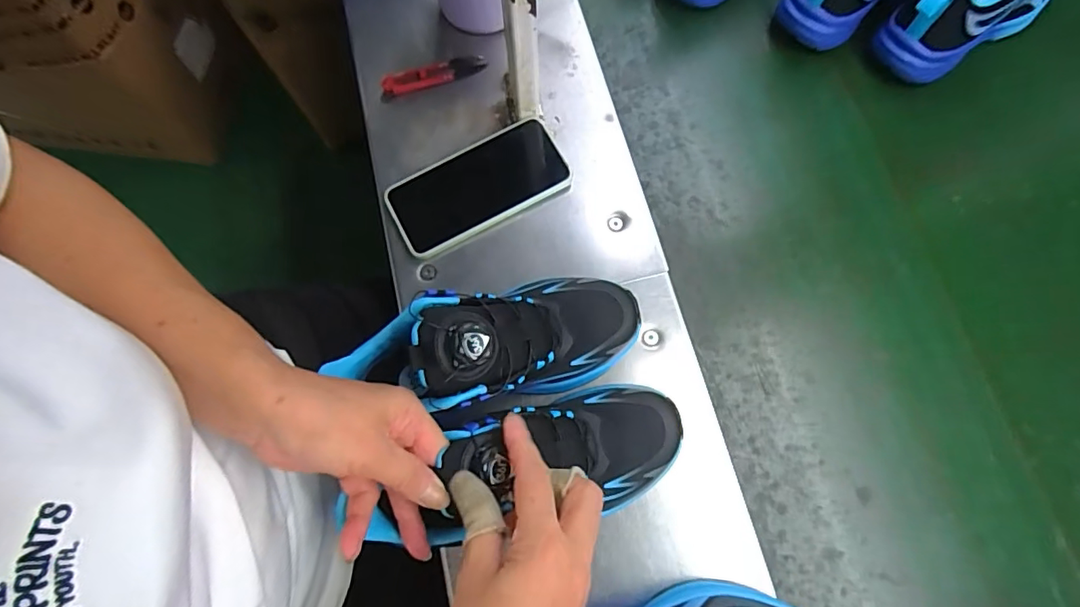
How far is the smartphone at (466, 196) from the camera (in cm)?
46.8
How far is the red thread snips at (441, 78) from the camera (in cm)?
50.5
